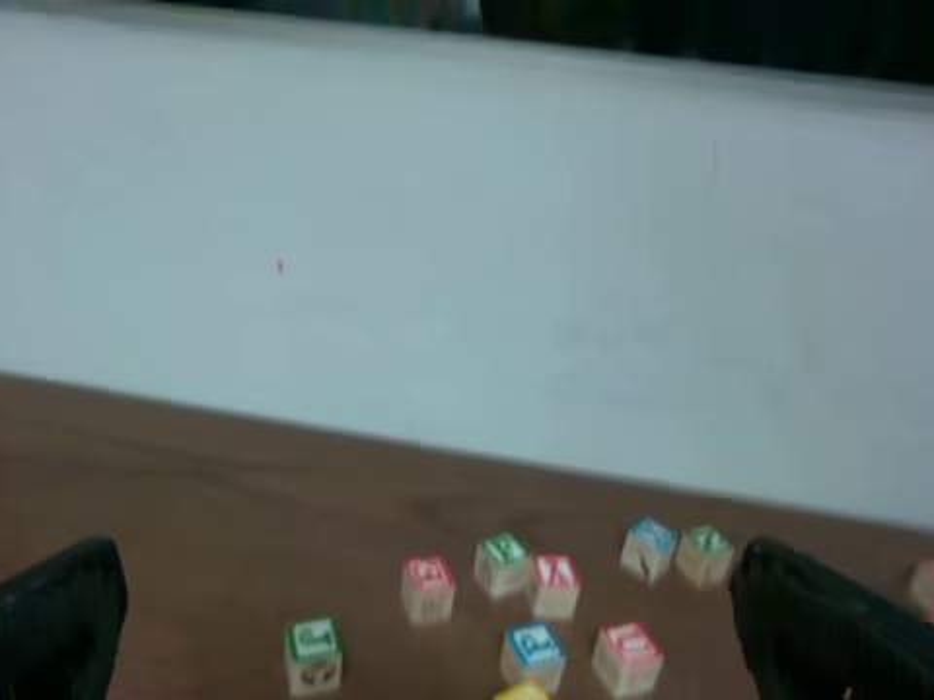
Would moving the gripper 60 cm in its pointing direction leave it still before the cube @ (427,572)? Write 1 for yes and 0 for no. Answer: 0
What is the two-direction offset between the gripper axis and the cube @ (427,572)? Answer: right by 0.1 cm and down by 26.4 cm
